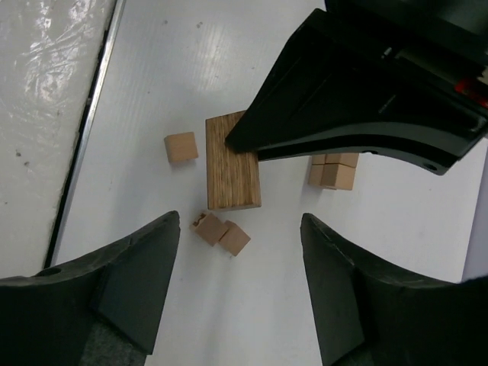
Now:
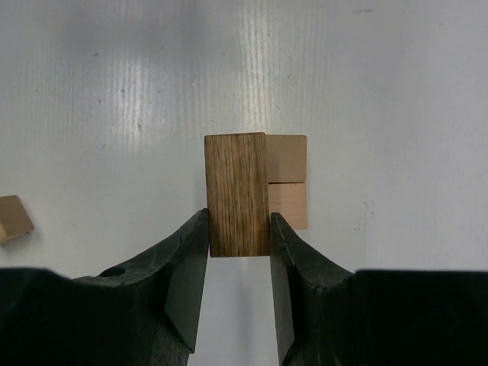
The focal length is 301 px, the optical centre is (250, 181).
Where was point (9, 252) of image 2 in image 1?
[173, 169]
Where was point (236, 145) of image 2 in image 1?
moved
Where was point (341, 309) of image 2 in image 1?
on the gripper
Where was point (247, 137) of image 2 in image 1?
moved
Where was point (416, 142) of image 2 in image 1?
[386, 167]
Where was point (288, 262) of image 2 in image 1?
on the gripper
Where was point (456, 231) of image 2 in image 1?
[393, 218]
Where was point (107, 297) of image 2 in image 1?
on the gripper
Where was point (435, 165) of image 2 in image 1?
[391, 181]
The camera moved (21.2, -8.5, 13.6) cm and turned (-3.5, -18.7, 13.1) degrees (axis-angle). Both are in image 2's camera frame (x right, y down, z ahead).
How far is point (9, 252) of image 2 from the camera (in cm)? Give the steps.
Same point in image 1: (173, 169)
Lens distortion: small
Corrected for the turn = (173, 169) rotated by (3.5, 18.7, -13.1) degrees = (269, 157)
Parallax in x = 269 - 9 = 260 px
Pixels from centre = 269 - 250 = 19 px
Depth = (focal length * move right - pixels from centre * move ahead) / parallax = (301 * 21.2 - 19 * 13.6) / 260 = (6381.2 - 258.4) / 260 = 6122.8 / 260 = 23.5 cm
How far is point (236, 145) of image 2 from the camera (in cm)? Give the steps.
Same point in image 1: it moved, so can't triangulate
Depth by eye ≈ 14.4 cm
